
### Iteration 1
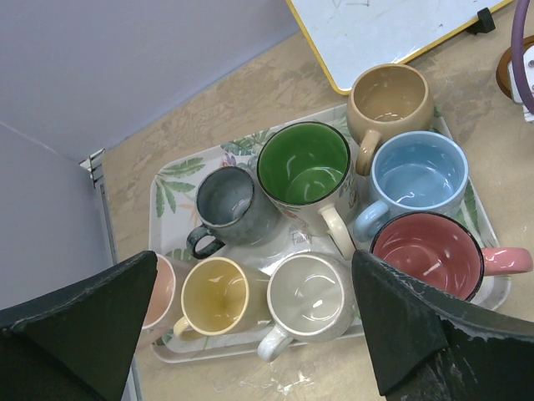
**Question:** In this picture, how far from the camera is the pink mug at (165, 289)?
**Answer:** 17.1 inches

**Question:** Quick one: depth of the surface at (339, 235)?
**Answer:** 12.8 inches

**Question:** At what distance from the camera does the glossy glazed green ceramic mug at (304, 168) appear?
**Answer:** 16.7 inches


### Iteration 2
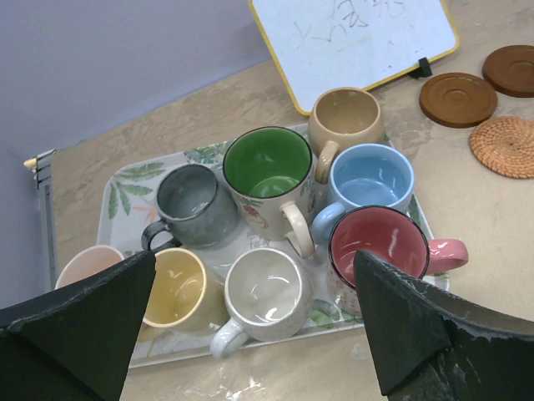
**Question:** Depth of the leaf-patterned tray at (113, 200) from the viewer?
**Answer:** 20.3 inches

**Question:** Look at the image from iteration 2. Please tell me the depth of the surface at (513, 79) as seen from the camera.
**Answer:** 19.7 inches

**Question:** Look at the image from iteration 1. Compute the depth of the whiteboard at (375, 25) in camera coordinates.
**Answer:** 17.8 inches


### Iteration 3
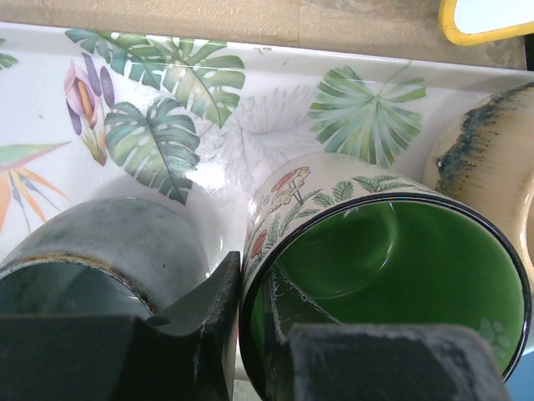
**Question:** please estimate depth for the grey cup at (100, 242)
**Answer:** 5.2 inches

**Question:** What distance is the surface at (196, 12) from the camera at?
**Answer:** 7.3 inches

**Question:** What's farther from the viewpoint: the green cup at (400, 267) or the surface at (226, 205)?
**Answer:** the surface at (226, 205)

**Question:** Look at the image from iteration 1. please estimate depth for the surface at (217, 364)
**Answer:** 16.4 inches

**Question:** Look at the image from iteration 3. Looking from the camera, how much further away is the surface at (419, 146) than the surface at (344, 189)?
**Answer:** 3.7 inches

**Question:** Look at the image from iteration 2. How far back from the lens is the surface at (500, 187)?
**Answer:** 16.8 inches

